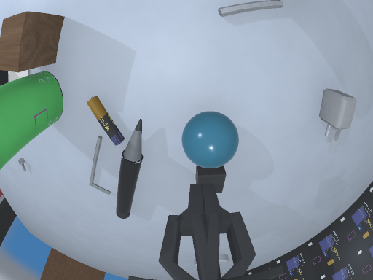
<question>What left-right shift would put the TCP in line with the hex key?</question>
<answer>The left-right offset of the hex key with respect to the end effector is 110 mm left.</answer>
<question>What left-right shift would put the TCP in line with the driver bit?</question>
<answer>The left-right offset of the driver bit with respect to the end effector is 30 mm right.</answer>
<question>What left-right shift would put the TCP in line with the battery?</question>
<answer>The left-right offset of the battery with respect to the end effector is 77 mm left.</answer>
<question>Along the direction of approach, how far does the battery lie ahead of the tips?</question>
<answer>In the gripper's forward direction, the gap from the tips to the battery measures 16 mm.</answer>
